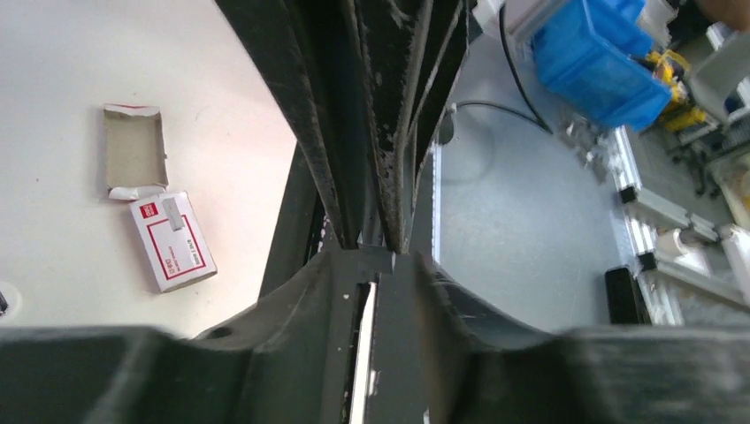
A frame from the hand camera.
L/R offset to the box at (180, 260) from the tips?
left by 13.5 cm

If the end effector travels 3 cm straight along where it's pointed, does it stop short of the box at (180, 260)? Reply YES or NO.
YES

